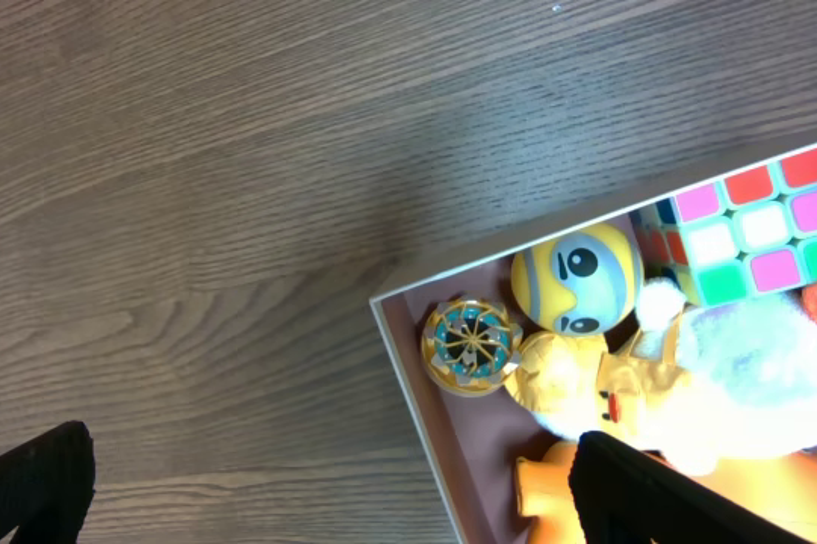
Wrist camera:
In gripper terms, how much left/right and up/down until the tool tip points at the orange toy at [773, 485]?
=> Right by 19.1 cm, down by 10.4 cm.
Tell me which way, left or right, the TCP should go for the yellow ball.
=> Right.
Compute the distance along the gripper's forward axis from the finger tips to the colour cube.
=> Approximately 11.7 cm.
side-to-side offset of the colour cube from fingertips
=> Right by 16.3 cm.
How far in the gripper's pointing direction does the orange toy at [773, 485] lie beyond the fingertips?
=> Approximately 7.9 cm.
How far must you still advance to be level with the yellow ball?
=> Approximately 12.5 cm.
